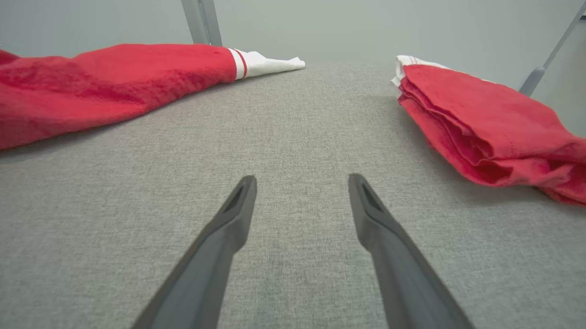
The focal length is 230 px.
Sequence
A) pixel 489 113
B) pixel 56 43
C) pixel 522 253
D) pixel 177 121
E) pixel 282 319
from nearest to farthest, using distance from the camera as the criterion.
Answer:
pixel 282 319, pixel 522 253, pixel 489 113, pixel 177 121, pixel 56 43

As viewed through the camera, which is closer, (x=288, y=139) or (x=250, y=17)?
(x=288, y=139)

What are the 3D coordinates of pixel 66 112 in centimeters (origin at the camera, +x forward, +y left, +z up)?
(19.8, 20.4, 4.7)

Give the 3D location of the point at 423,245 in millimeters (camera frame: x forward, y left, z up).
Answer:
(145, -82, -51)

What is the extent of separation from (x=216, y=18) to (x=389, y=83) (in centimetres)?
50.0

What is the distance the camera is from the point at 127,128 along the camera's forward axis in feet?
0.730

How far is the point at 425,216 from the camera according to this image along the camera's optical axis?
15.9 centimetres

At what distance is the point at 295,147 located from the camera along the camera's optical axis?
203 millimetres

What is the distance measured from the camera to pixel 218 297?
67 millimetres

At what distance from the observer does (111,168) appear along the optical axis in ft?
0.607

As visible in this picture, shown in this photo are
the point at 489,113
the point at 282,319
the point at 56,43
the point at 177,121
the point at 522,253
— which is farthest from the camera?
the point at 56,43

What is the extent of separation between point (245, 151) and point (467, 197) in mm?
177

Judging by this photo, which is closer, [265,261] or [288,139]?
[265,261]

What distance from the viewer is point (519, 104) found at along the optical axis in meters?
0.215

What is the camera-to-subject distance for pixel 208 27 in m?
0.588

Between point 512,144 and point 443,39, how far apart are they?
0.647 meters

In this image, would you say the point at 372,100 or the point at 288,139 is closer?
the point at 288,139

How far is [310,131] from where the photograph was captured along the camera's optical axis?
0.719ft

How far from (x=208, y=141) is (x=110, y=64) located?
13.2cm

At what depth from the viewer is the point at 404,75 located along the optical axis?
0.741 feet

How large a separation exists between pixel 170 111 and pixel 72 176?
0.341 feet

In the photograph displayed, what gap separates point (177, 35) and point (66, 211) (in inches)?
22.91

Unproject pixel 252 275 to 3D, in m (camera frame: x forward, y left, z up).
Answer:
(0.132, 0.024, -0.063)
